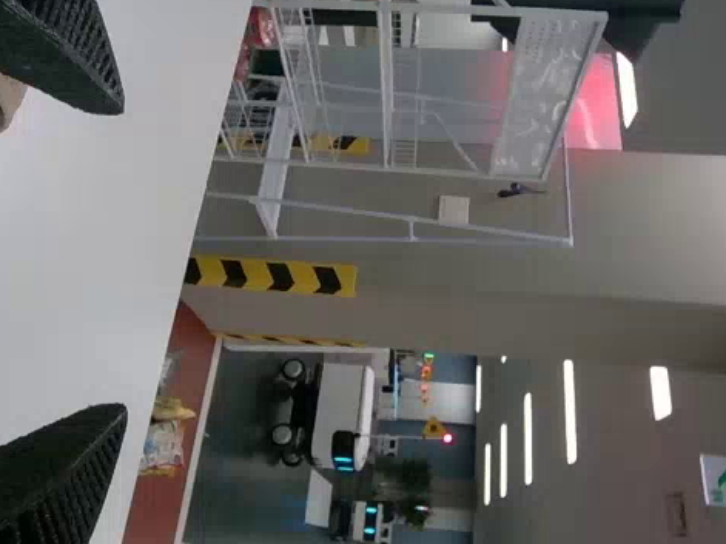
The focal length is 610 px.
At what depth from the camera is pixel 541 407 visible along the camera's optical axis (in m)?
7.944

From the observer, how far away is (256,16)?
5.289 ft

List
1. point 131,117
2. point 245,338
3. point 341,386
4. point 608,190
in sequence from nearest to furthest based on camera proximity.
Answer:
point 131,117
point 608,190
point 245,338
point 341,386

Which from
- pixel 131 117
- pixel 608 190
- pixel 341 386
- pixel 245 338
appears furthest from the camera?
pixel 341 386

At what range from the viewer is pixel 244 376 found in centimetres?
379.8

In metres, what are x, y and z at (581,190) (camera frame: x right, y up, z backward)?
(0.882, 0.331, -2.440)

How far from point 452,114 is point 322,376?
105.85 inches

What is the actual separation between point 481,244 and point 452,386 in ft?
27.669

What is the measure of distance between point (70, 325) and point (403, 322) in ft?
7.412

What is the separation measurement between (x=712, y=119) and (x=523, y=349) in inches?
79.13

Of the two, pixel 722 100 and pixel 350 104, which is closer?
pixel 350 104

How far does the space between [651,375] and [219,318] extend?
10.099 feet

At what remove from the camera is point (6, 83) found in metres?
0.282

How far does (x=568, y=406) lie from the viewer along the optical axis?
6.544 meters

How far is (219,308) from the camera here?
2.741 meters

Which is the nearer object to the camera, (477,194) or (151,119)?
(151,119)

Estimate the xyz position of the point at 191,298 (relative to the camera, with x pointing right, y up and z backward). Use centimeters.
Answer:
(-74.5, -11.4, -264.9)

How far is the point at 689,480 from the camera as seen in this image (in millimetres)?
3633

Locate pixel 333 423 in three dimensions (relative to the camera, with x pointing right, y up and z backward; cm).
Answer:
(-21.8, -112.3, -453.9)

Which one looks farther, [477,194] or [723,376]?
[723,376]

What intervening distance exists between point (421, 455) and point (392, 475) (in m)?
0.607

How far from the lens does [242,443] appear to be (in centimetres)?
386.0

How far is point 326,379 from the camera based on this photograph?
467.1 cm
